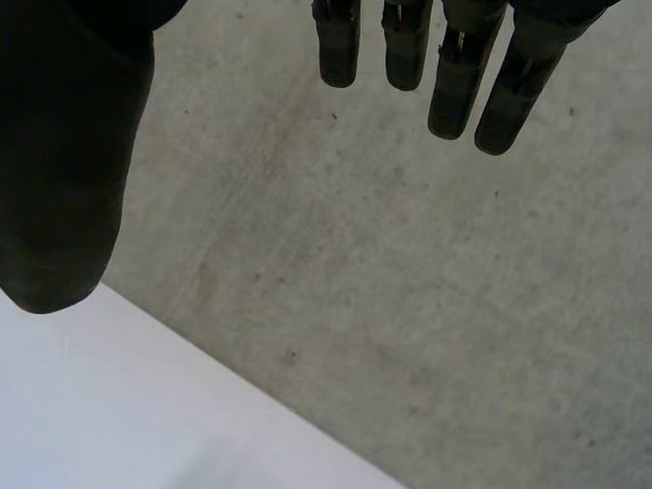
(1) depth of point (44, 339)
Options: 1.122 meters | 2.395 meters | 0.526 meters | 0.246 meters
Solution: 0.526 meters
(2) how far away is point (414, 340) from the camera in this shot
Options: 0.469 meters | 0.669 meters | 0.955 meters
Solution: 0.669 meters
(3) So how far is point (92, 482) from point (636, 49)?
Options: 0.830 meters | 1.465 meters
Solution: 0.830 meters
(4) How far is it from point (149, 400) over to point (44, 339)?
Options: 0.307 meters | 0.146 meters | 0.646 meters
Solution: 0.146 meters
